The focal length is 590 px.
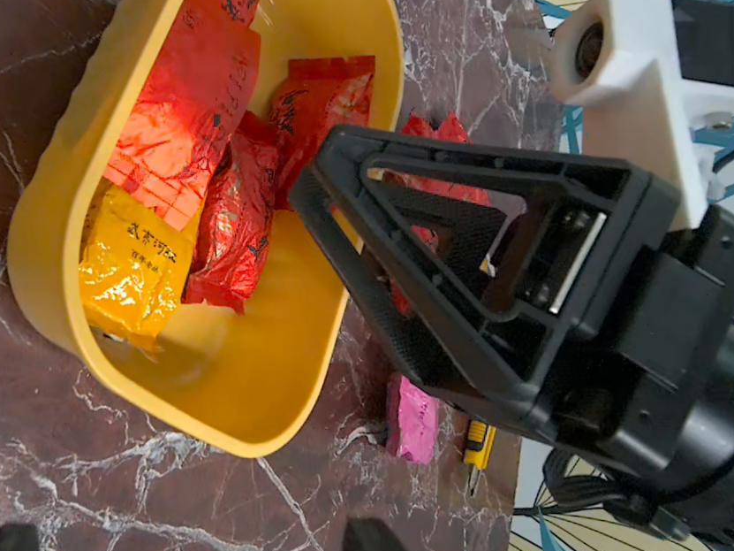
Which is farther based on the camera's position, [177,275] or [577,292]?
[177,275]

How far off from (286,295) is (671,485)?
0.171 metres

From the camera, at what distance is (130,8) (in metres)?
0.221

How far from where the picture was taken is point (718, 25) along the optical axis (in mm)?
225

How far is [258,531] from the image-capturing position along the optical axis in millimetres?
370

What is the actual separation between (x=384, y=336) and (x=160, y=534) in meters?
0.166

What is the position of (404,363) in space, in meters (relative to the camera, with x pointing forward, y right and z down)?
(0.228, 0.010, 0.028)

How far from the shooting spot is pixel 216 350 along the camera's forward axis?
310 millimetres

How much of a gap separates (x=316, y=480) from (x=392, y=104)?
23.7 cm

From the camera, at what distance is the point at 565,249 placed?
176 millimetres

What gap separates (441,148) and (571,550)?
0.755m

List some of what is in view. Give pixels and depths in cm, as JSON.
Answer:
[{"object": "storage box", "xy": [49, 269], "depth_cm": 17.1}]

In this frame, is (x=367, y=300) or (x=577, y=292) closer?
(x=577, y=292)

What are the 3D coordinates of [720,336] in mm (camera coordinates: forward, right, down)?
(173, 78, 12)

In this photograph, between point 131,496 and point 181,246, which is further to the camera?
point 131,496

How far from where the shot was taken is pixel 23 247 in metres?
0.184

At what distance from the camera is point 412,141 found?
0.596 ft

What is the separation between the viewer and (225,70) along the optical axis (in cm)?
23.6
